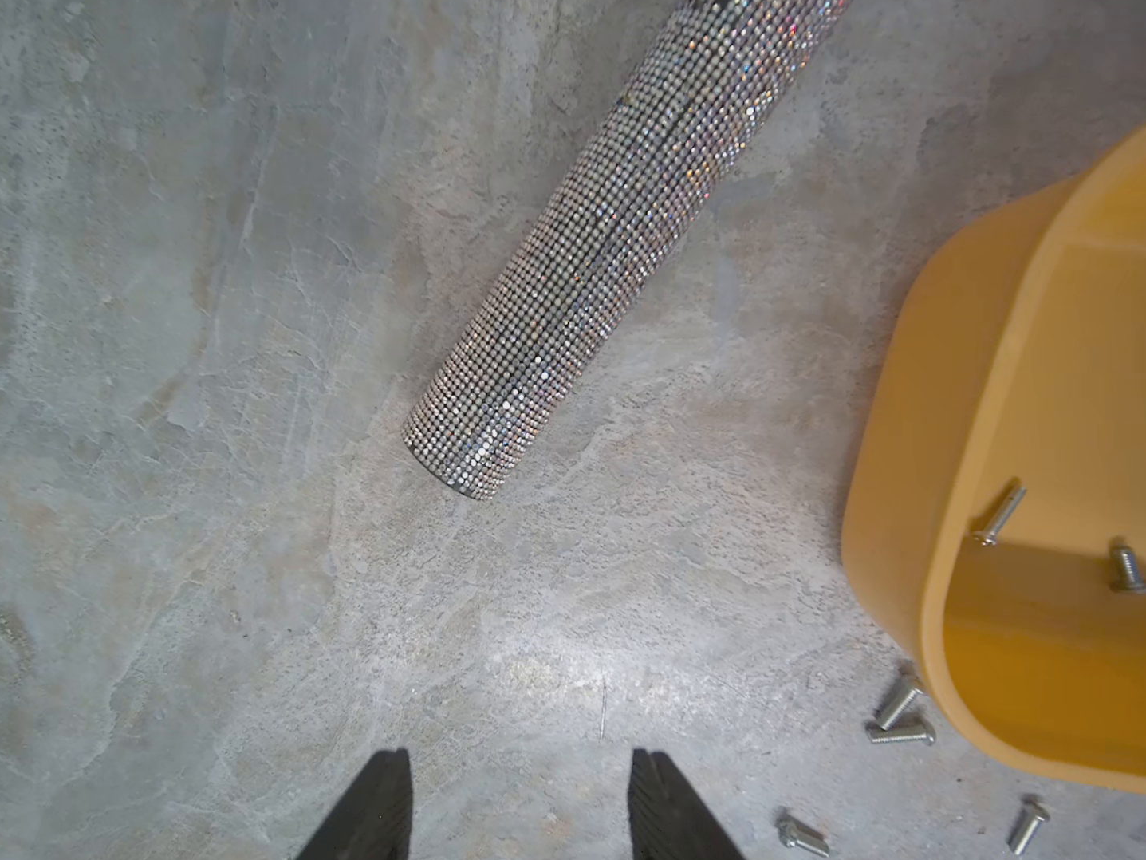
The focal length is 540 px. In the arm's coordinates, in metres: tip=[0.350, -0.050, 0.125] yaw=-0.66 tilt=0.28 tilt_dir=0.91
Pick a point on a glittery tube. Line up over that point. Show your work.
Glittery tube: pixel (738, 38)
Where the gripper would land: (524, 546)
Gap right in the image ≈ 0.056 m
Gap up in the image ≈ 0.142 m
Image right, in the arm's axes = (cos(yaw), sin(yaw)) = (cos(-0.66), sin(-0.66)) = (0.790, -0.613)
Image up, in the arm's axes = (-sin(yaw), cos(yaw)) = (0.613, 0.790)
Move = gap right · image right + gap up · image up = 0.056 · (0.790, -0.613) + 0.142 · (0.613, 0.790) = (0.131, 0.078) m
Goal = tip + move = (0.350, -0.050) + (0.131, 0.078) = (0.481, 0.028) m
Length of the move = √(0.131² + 0.078²) = 0.152 m
Lined up before the move (within 0.02 m)? 0.152 ≥ 0.02, so no
